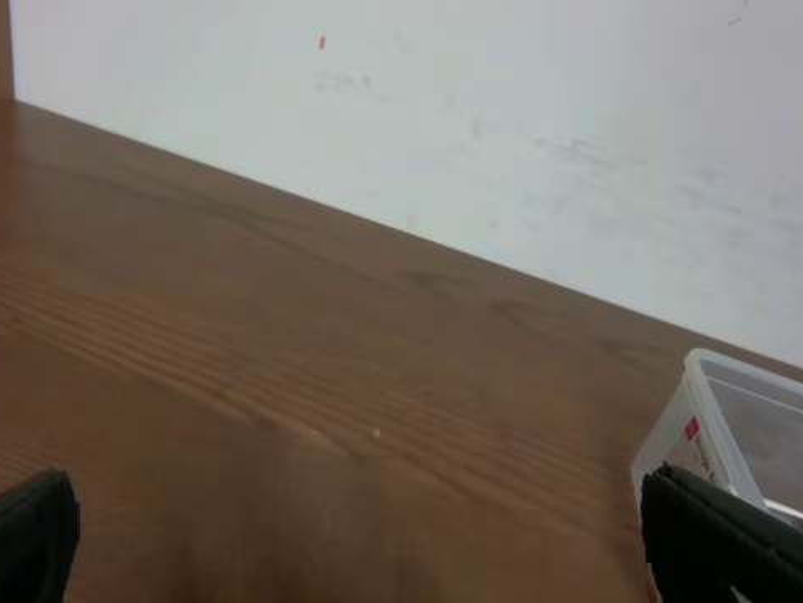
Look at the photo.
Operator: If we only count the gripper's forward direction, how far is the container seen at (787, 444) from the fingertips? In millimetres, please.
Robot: 217
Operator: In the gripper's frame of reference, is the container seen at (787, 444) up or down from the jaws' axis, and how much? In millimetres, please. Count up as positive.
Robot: -175
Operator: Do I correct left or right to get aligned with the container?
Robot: right
